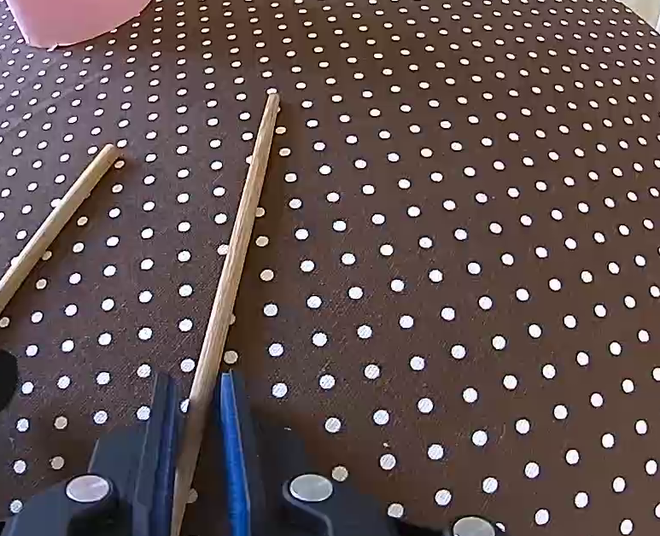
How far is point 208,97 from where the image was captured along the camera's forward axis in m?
0.19

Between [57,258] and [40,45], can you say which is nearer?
[57,258]

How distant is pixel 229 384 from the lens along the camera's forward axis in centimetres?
11.2

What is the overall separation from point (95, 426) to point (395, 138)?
13.2 centimetres

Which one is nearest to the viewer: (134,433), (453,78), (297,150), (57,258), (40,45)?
(134,433)

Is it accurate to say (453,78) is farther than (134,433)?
Yes

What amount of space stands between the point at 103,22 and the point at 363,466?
0.23 meters

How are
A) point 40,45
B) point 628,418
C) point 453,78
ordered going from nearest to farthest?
point 628,418 → point 453,78 → point 40,45

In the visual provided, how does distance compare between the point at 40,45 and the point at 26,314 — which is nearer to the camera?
the point at 26,314

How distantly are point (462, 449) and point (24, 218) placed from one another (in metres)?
0.16

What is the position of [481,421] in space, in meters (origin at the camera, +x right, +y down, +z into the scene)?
(0.039, 0.037, 0.124)

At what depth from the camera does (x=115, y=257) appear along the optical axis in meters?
0.15

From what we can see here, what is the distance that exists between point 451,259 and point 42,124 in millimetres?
169

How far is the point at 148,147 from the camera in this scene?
179 mm

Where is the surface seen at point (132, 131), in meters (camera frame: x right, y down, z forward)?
(-0.073, -0.052, 0.184)

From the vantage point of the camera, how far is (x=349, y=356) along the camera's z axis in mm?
134

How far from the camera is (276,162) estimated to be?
172 millimetres

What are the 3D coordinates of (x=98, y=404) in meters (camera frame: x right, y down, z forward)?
(-0.059, 0.037, 0.125)

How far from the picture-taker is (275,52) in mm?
210

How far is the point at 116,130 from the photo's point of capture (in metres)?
0.18

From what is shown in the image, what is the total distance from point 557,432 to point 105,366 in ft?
0.40

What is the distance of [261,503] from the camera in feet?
0.26

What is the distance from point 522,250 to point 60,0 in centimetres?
22.9
